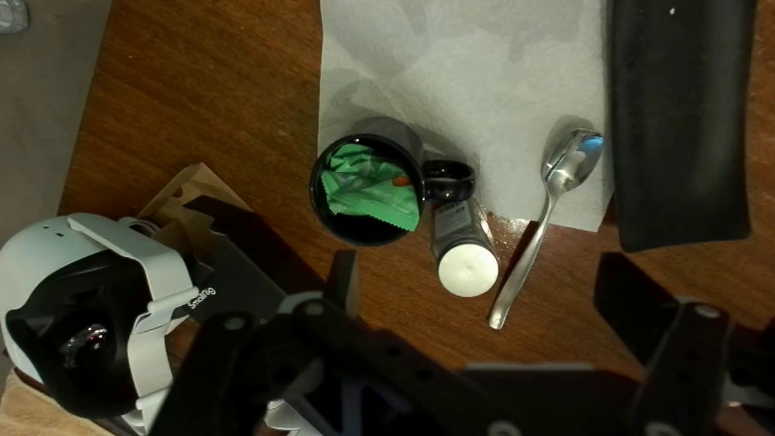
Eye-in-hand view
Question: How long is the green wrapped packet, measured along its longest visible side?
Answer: 7.1 cm

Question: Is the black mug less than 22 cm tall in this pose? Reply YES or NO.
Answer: YES

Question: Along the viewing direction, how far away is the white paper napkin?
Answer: 36.2 cm

